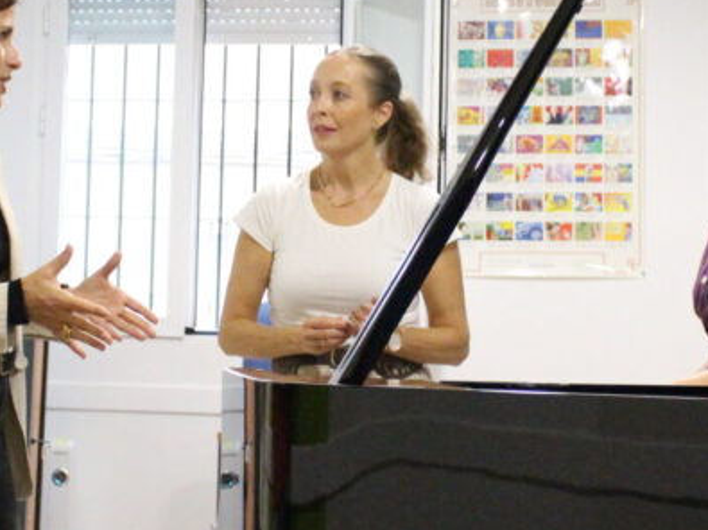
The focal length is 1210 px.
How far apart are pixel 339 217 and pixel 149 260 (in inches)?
90.1

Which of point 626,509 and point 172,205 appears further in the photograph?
point 172,205

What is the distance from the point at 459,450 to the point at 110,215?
11.8 ft

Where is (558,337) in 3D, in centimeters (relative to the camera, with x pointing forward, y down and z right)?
(438, 26, 73)

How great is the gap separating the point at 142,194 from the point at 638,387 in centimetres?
311

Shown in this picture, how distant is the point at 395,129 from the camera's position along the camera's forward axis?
2488 mm

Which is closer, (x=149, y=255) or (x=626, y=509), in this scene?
(x=626, y=509)

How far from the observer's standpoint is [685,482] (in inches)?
41.5

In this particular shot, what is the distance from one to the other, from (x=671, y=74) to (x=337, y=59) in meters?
2.34

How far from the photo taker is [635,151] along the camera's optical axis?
441cm

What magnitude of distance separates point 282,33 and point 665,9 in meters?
1.41

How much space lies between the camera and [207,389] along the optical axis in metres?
4.43

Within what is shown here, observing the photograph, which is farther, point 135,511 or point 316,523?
point 135,511

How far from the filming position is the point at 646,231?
4.41 metres

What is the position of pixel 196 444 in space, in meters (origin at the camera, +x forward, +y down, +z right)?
(4.38, 0.65, -0.57)

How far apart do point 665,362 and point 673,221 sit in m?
0.51

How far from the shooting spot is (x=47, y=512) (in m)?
4.05

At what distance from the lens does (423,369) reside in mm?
2268

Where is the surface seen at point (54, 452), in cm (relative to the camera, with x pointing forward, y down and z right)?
(424, 66, -105)

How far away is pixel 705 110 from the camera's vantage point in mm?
4409

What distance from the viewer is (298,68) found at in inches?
181
